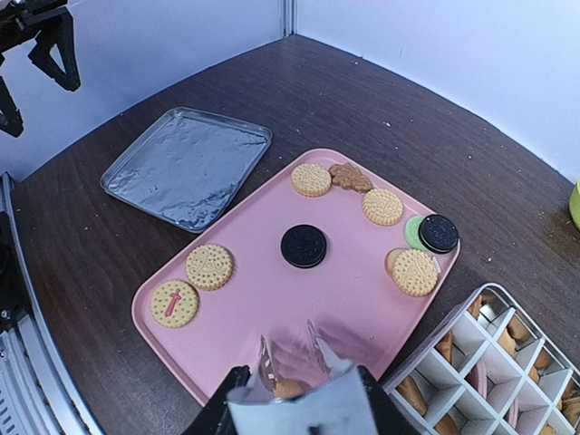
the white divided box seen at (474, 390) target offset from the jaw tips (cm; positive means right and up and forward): (13.7, -11.0, 5.2)
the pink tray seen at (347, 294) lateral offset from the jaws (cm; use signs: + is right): 4.8
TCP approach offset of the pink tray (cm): 16.8
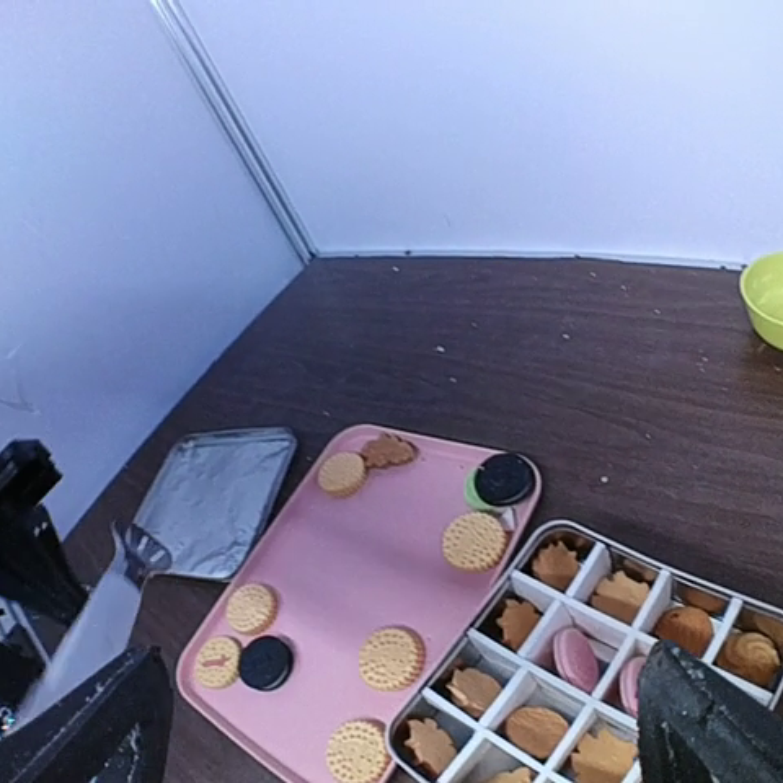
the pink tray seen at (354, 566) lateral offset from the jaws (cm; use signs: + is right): -3.4
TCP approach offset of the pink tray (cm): 27.8
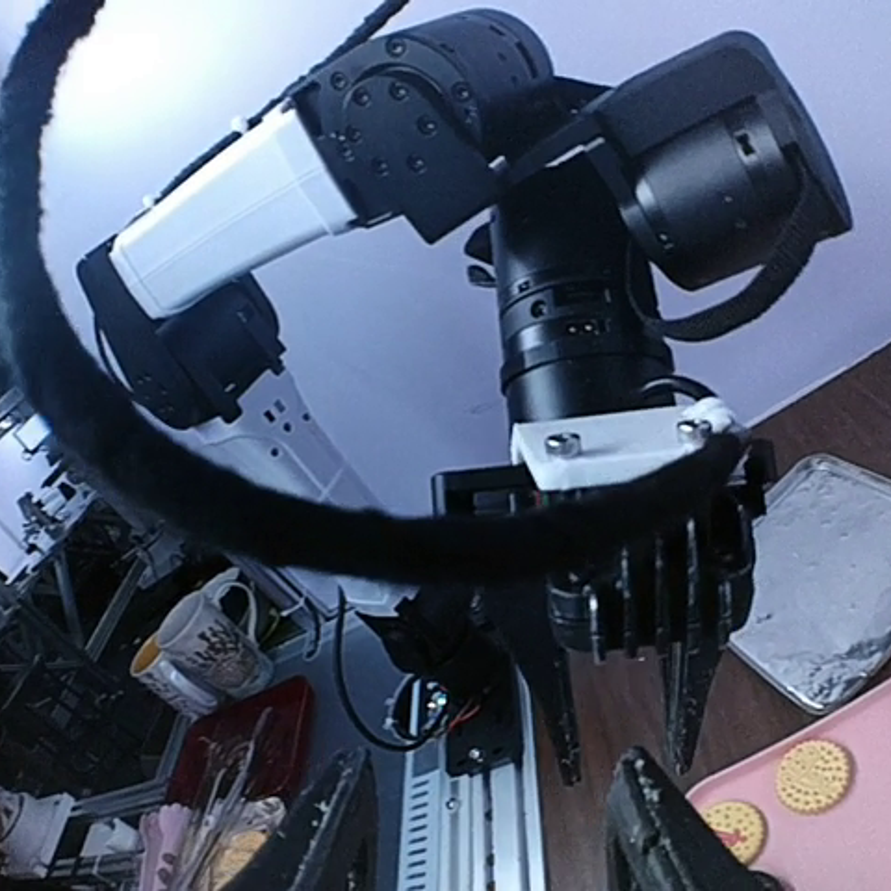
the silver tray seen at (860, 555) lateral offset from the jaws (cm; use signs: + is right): 28.4
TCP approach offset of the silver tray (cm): 27.9
